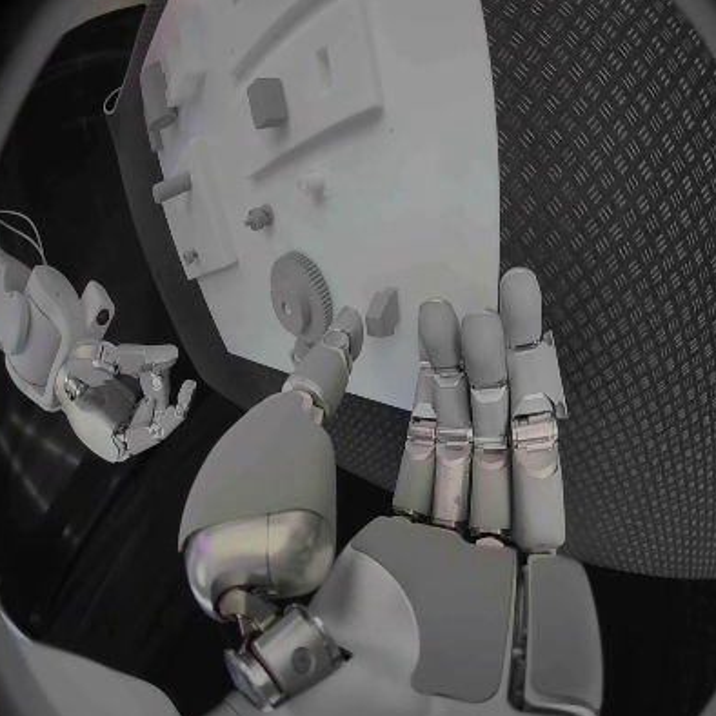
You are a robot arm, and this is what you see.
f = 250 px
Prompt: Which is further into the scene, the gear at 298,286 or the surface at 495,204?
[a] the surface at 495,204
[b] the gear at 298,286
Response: [b] the gear at 298,286

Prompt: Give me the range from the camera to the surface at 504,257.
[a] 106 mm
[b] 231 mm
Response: [a] 106 mm

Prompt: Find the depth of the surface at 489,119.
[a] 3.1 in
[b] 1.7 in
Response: [a] 3.1 in

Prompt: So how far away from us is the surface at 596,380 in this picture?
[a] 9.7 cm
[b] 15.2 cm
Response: [a] 9.7 cm

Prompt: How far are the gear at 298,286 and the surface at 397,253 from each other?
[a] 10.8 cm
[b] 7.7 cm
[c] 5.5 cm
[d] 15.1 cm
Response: [b] 7.7 cm

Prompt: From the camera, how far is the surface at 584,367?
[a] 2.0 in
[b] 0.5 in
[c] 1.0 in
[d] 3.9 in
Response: [d] 3.9 in

